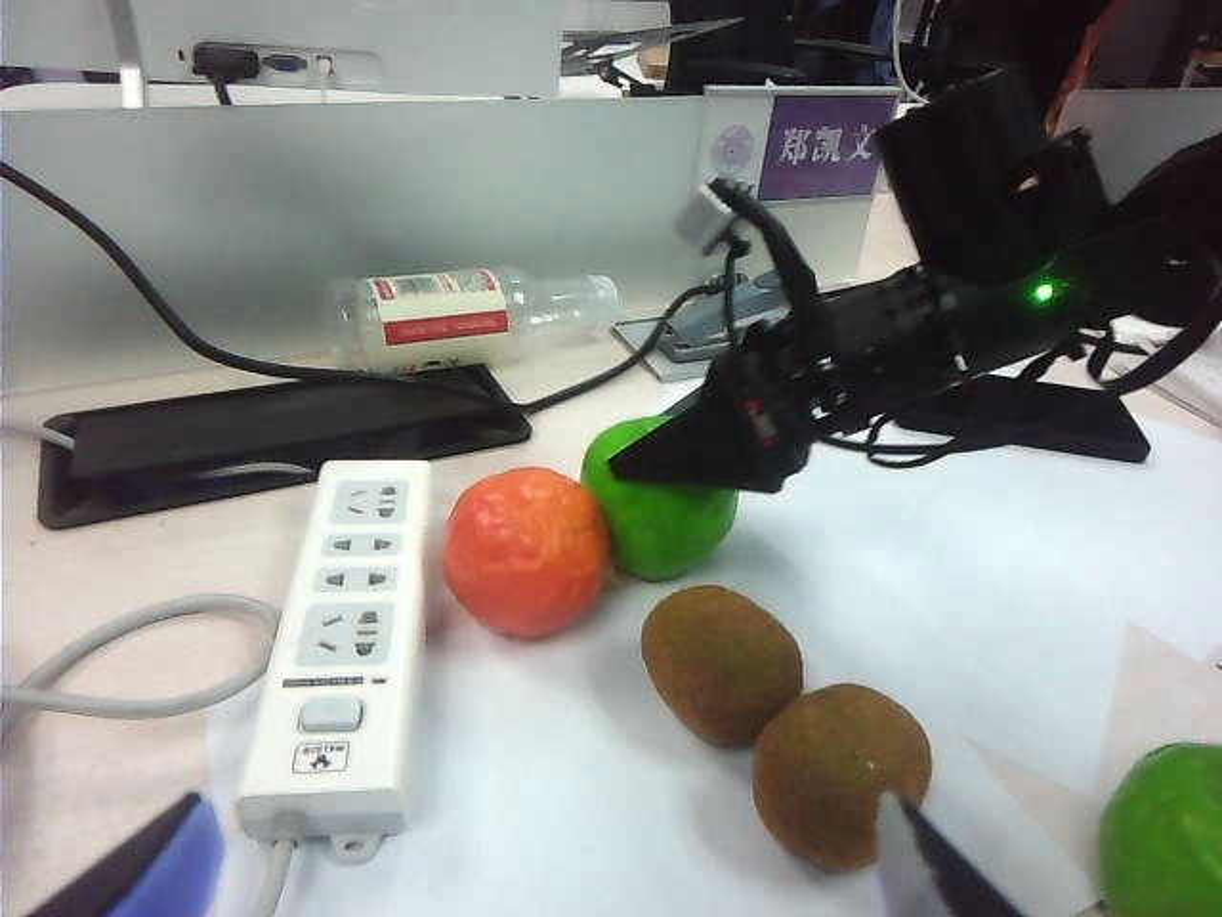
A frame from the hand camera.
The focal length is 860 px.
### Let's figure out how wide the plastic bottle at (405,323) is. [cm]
6

